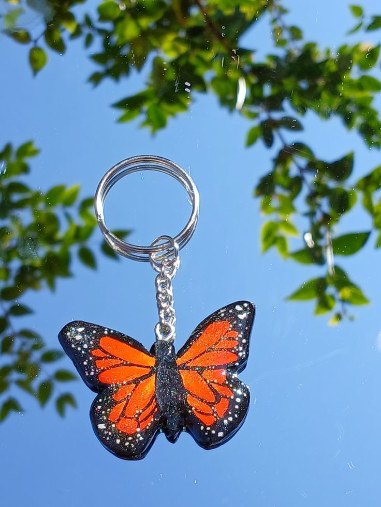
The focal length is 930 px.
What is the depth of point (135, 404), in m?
0.247
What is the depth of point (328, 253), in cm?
27.5
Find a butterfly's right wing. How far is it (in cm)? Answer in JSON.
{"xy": [116, 386], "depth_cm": 24.9}
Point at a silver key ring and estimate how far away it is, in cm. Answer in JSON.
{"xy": [134, 168], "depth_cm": 29.6}
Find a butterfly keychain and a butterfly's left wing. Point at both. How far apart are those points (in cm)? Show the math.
Butterfly keychain: pixel (162, 370), depth: about 25.2 cm
Butterfly's left wing: pixel (216, 374), depth: about 25.1 cm
Offset in the image plane: about 1.5 cm
Depth offset = 25.2 - 25.1 = 0.1 cm
Straight-line distance = sqrt(offset in the image plane^2 + depth offset^2) = sqrt(1.5^2 + 0.1^2) = 1.5 cm
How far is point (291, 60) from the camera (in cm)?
31.1
